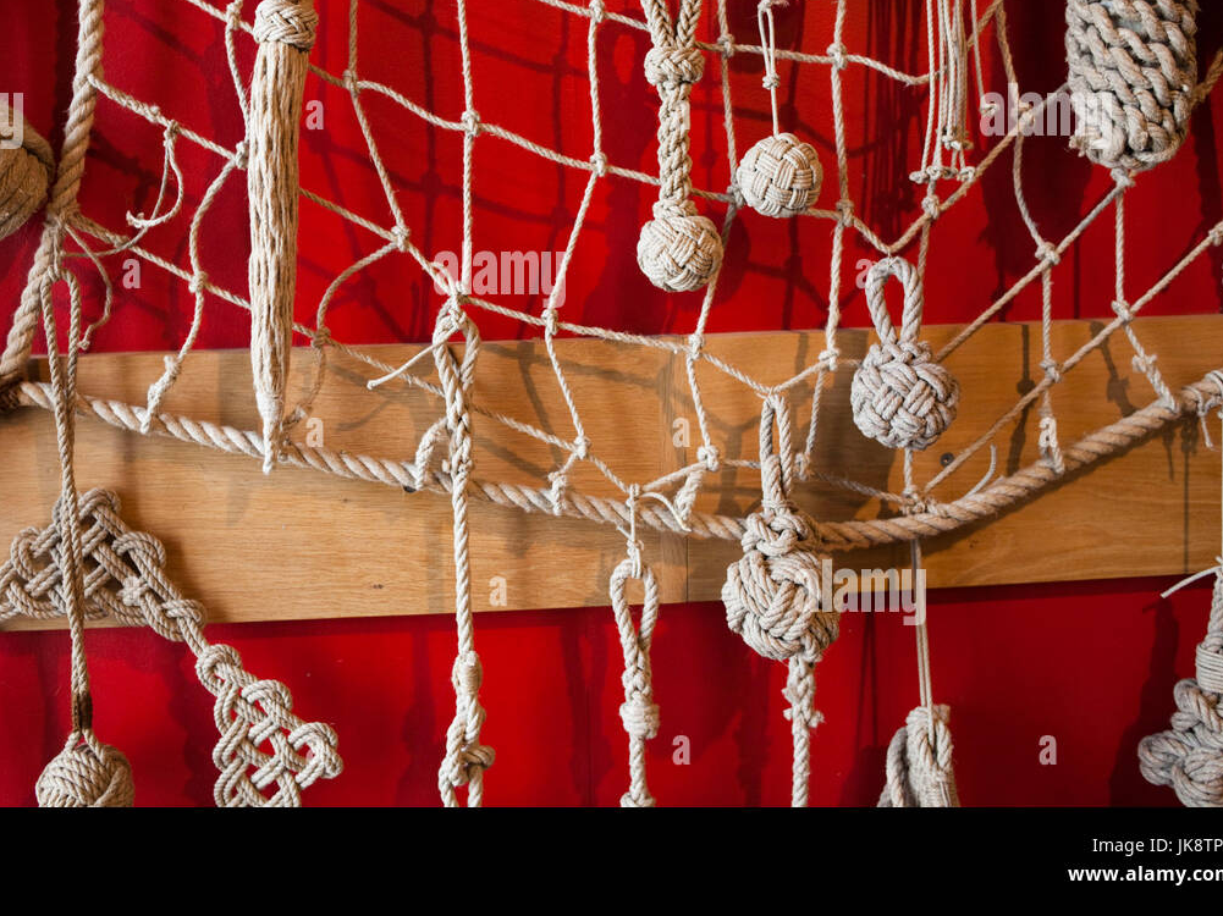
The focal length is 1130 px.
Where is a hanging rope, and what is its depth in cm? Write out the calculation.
Location: (781, 589)
Endpoints: (765, 398), (803, 805)
Size in the image = √((803 - 765)² + (805 - 398)²) = 409 px
True size ≈ 26.1 cm
Distance from the camera = focal length × true size / size in the image = 1130 × 26.1 / 409 = 72.1 cm
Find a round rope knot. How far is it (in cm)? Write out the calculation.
Location: (901, 371)
Endpoints: (890, 259), (908, 447)
Size in the image = √((908 - 890)² + (447 - 259)²) = 189 px
True size ≈ 12.0 cm
Distance from the camera = focal length × true size / size in the image = 1130 × 12.0 / 189 = 71.7 cm
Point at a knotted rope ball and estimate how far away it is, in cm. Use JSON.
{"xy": [673, 77], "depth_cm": 73.1}
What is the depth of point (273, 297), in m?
0.69
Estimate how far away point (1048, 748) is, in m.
0.84
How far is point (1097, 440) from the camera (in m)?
0.79
